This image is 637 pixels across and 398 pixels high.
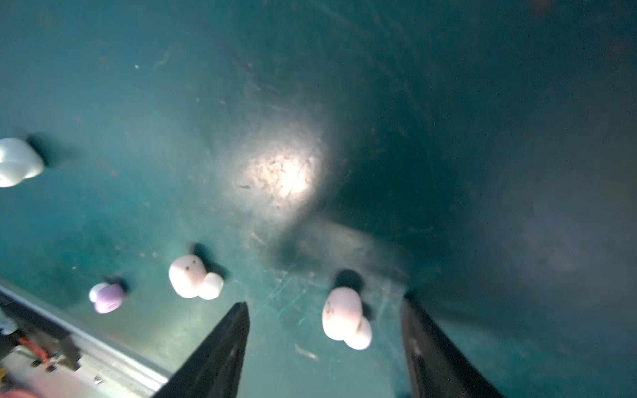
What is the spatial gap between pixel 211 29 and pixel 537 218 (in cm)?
11.5

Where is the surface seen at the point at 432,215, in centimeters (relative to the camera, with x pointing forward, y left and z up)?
(7.8, -3.8, -0.5)

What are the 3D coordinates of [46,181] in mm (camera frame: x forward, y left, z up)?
(141, 167, 10)

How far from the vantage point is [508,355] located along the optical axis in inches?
3.74

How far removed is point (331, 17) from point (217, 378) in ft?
0.314

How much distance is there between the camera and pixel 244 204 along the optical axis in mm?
100

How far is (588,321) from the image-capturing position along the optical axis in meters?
0.079

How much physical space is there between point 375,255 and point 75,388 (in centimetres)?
51.2

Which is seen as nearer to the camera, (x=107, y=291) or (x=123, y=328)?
(x=107, y=291)

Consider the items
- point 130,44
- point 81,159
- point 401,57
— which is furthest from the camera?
point 81,159

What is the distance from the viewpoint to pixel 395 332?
10.8cm

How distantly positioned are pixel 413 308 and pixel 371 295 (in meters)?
0.019

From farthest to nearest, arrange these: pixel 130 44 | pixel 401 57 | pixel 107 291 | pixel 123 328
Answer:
pixel 123 328 → pixel 107 291 → pixel 130 44 → pixel 401 57

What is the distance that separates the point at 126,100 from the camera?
0.094 metres

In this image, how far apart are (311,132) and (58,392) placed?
2.054ft

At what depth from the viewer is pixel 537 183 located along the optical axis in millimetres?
64

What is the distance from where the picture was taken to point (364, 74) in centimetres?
6.4

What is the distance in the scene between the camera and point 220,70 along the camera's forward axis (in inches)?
2.99

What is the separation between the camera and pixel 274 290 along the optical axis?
12.1cm

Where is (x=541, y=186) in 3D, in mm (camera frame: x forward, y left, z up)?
(64, -63, 3)

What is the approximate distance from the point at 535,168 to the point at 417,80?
0.131 ft

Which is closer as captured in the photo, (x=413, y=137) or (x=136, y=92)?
(x=413, y=137)

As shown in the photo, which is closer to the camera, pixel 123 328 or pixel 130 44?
pixel 130 44
